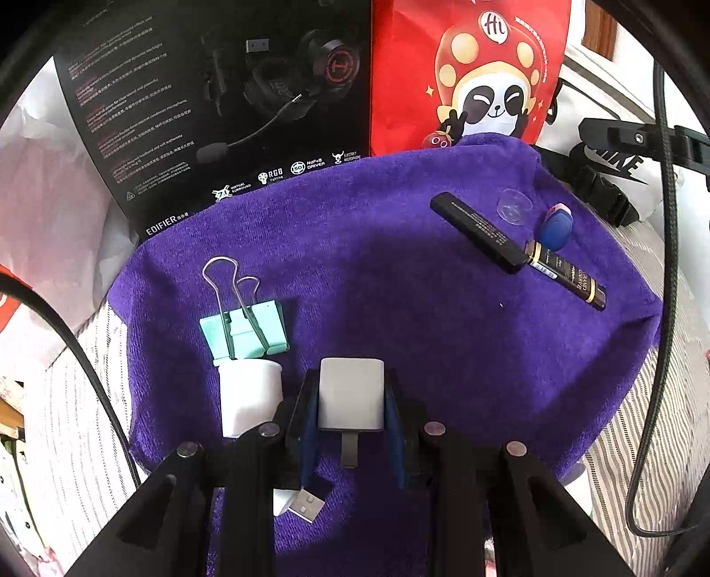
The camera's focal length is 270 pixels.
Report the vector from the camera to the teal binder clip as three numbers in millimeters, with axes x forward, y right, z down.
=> (125, -52, 11)
